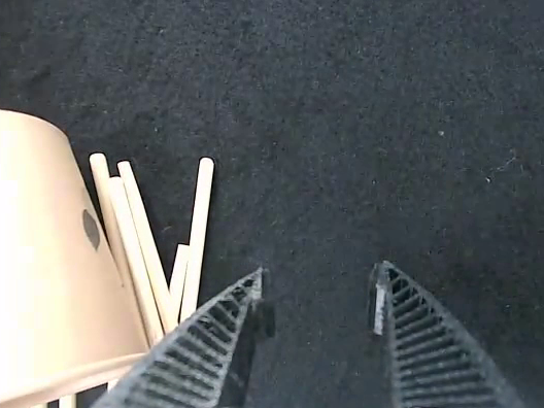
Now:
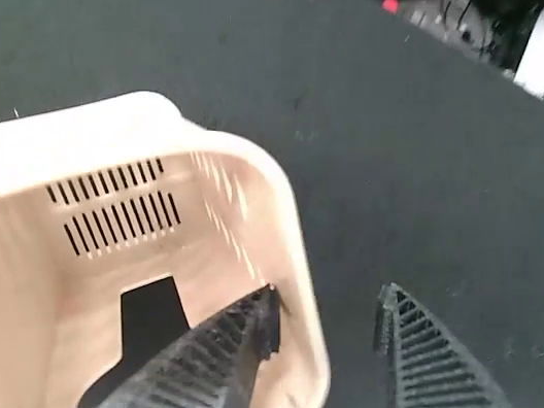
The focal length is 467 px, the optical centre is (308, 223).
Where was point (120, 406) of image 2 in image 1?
on the gripper
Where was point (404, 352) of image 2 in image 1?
on the gripper
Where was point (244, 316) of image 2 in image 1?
on the gripper
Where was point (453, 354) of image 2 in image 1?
on the gripper
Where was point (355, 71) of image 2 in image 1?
out of view
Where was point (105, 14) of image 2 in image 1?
out of view
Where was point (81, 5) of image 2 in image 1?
out of view
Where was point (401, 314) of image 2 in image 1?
on the gripper
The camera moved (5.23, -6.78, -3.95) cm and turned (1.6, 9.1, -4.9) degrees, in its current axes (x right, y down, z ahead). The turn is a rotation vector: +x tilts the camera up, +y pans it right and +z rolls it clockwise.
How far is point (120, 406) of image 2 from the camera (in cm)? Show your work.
Same point in image 1: it moves with the camera, so can't triangulate
Depth ~ 8.4 cm
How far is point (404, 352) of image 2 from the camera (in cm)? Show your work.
Same point in image 1: it moves with the camera, so can't triangulate
Depth ~ 10.0 cm
